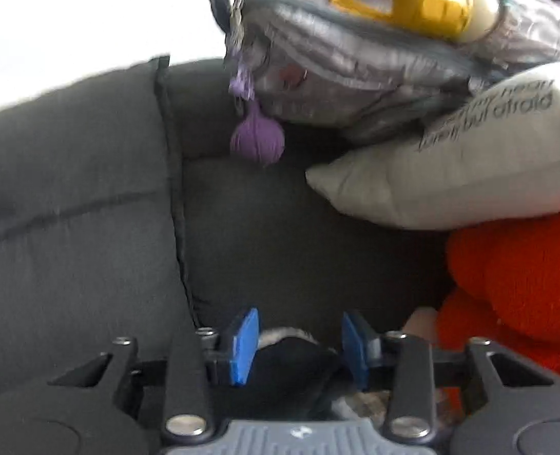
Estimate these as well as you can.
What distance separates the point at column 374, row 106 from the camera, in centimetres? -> 33.3cm
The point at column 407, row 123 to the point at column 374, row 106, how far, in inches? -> 1.5in
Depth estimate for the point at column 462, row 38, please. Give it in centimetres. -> 25.3cm
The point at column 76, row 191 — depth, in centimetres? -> 38.2cm
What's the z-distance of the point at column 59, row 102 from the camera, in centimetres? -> 41.1cm
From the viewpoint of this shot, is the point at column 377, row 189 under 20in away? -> Yes
